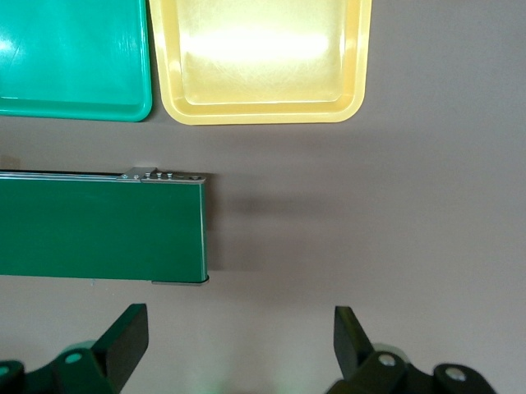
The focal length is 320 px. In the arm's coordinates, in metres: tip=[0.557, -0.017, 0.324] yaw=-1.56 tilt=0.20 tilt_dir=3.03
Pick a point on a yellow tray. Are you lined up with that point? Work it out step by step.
Yellow tray: pixel (240, 61)
Spot straight below the gripper: (260, 170)
Error right in the image ≈ -0.024 m
Error up in the image ≈ 0.152 m
Image right, in the arm's axes = (cos(yaw), sin(yaw)) = (cos(-1.56), sin(-1.56)) = (0.011, -1.000)
Image up, in the arm's axes = (-sin(yaw), cos(yaw)) = (1.000, 0.011)
Move = error right · image right + error up · image up = -0.024 · (0.011, -1.000) + 0.152 · (1.000, 0.011) = (0.152, 0.026) m
Target = tip + move = (0.557, -0.017) + (0.152, 0.026) = (0.709, 0.009) m
Distance to move = √(0.152² + 0.026²) = 0.154 m
Lined up (within 0.02 m)? 0.154 ≥ 0.02, so no
